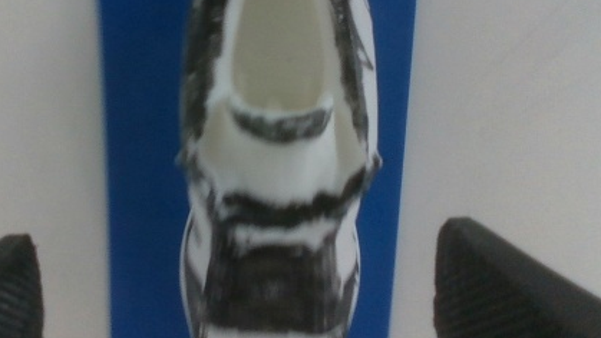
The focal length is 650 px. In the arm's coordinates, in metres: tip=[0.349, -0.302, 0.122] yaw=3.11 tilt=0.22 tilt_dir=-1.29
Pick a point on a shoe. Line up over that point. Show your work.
Shoe: at (280, 161)
Where the gripper would land: (246, 236)
Gap right in the picture ≈ 0.008 m
Gap up in the picture ≈ 0.016 m
Picture right, in the arm's axes = (cos(yaw), sin(yaw)) = (cos(3.11), sin(3.11)) = (-1.000, 0.032)
Picture up, in the arm's axes = (-sin(yaw), cos(yaw)) = (-0.032, -1.000)
Move = gap right · picture right + gap up · picture up = 0.008 · (-1.000, 0.032) + 0.016 · (-0.032, -1.000) = (-0.009, -0.016) m
New position = tip + move = (0.349, -0.302) + (-0.009, -0.016) = (0.340, -0.318) m
Distance to move = √((-0.009)² + (-0.016)²) = 0.018 m
Lined up to begin with (within 0.02 m)? 0.018 < 0.02, so yes
